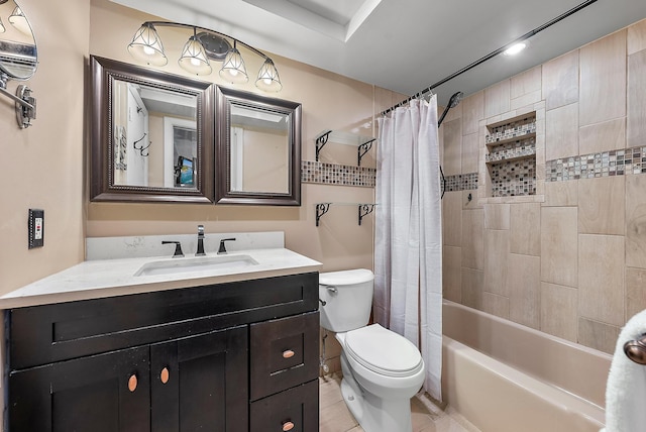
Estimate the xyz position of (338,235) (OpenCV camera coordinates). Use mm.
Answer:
(121, 152, 1898)

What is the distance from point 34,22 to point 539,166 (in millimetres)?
2718

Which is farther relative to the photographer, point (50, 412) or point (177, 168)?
point (177, 168)

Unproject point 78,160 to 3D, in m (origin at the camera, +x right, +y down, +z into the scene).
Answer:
(-1.14, -0.26, 1.15)

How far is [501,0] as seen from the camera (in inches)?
47.3

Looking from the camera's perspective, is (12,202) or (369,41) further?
(369,41)

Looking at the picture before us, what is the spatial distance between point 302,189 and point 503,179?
1.68 m

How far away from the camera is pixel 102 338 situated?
2.67 ft

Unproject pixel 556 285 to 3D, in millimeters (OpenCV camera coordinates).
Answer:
(1578, 467, 1664)

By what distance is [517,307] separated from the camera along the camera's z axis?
1.86 m

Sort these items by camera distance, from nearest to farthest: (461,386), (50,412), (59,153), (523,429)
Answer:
1. (50,412)
2. (59,153)
3. (523,429)
4. (461,386)

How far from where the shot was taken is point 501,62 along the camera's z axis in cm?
171

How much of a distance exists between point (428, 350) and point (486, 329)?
0.79 m

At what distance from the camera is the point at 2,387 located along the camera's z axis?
0.71 m

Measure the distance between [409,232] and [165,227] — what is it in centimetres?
150

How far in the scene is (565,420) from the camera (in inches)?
42.7

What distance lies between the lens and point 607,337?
4.77ft

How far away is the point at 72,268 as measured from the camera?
3.50 feet

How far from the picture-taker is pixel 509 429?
4.15 feet

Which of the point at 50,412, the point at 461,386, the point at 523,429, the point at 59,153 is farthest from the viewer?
the point at 461,386

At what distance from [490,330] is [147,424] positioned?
7.34 feet

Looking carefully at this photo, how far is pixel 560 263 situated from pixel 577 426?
0.97 meters

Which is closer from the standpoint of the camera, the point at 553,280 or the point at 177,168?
the point at 177,168
